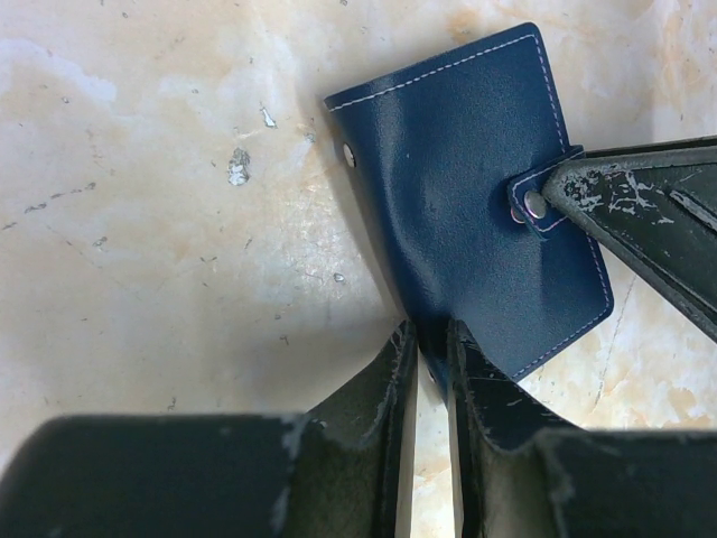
**Question:** Any cover in view? Format: JSON
**Answer:** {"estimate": true}

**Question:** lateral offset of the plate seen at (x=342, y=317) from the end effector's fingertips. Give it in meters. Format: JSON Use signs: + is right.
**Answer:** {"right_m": null}

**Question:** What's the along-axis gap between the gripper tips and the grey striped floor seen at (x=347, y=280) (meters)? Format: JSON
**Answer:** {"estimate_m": null}

